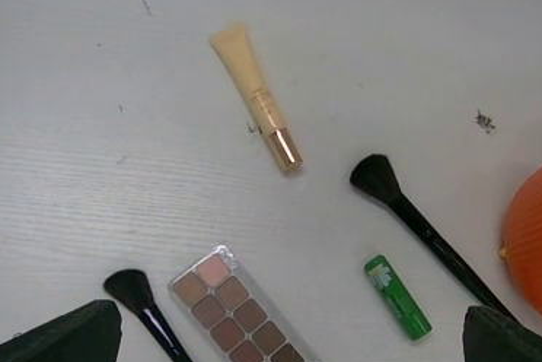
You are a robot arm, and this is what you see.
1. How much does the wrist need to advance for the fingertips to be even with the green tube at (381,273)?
approximately 174 mm
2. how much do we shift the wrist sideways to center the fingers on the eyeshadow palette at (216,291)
left 62 mm
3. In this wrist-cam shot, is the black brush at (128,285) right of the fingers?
no
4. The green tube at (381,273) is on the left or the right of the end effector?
right
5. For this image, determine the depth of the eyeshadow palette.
approximately 409 mm
